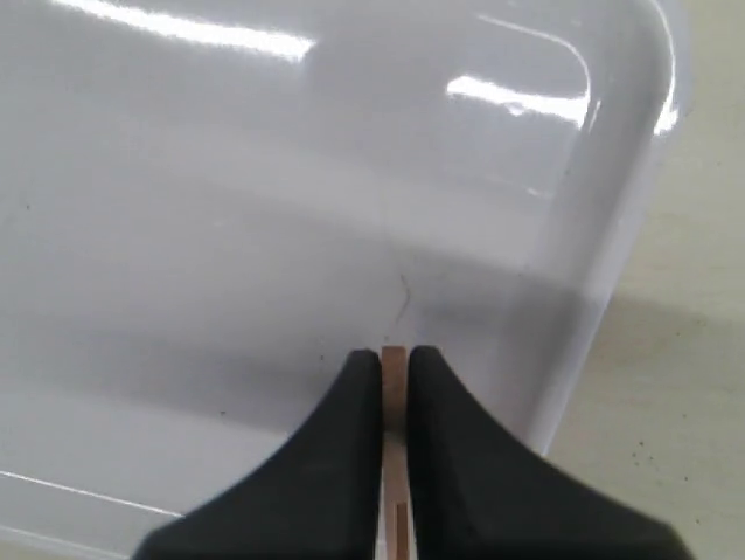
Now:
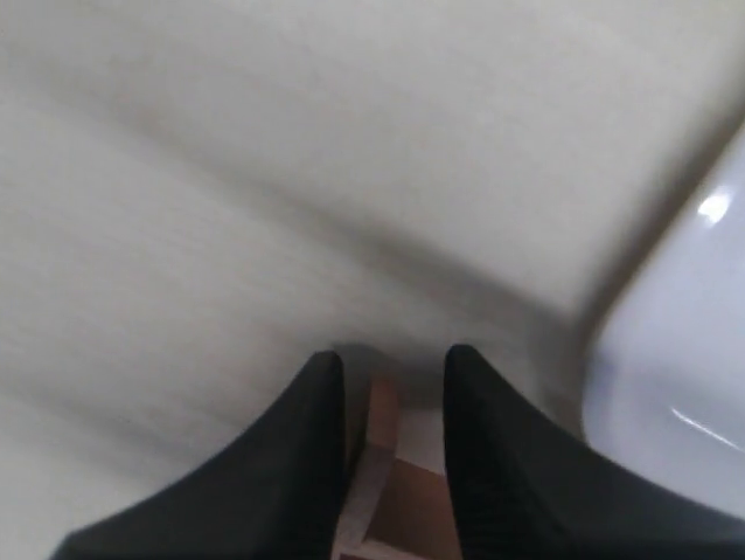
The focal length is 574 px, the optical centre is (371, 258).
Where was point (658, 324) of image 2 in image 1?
out of view
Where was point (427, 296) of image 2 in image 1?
out of view
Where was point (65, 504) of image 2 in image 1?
out of view
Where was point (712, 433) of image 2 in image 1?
out of view
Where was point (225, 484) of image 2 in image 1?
on the gripper
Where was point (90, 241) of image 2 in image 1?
out of view
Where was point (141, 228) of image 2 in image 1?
out of view
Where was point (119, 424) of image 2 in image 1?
out of view
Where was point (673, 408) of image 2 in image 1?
out of view
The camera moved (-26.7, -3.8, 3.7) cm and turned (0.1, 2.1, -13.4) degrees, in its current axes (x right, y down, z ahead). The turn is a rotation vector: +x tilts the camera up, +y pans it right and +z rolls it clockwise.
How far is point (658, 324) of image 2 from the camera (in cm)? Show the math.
In image 1: out of view, so can't triangulate
Estimated depth ≈ 12.0 cm
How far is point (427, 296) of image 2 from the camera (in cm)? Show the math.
In image 1: out of view, so can't triangulate
Estimated depth ≈ 12.3 cm
